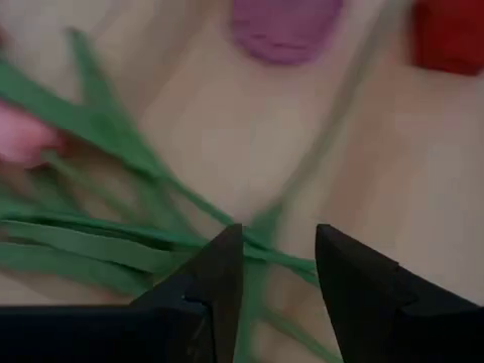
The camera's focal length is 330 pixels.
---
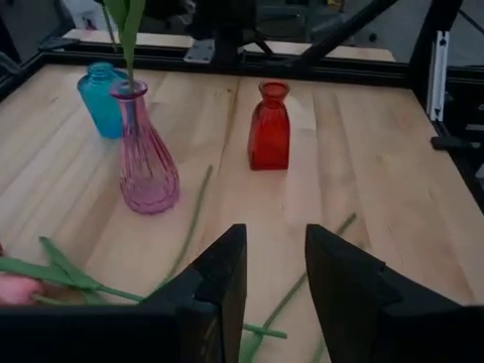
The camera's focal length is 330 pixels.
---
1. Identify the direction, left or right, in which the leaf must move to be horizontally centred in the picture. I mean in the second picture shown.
right
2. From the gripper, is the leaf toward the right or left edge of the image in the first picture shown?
left
